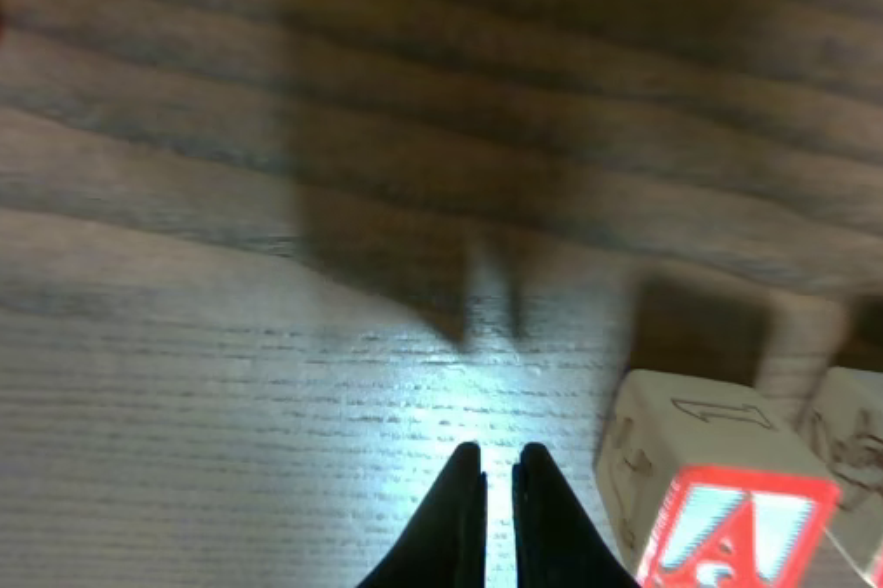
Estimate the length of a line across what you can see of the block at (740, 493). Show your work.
Actual size ≈ 4.3 cm
Edge pixels: (595, 468), (832, 510)
Size in the image = √((832 - 595)² + (510 - 468)²) = 241 px
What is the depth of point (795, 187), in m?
0.106
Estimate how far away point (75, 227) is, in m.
0.098
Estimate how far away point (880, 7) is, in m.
0.095
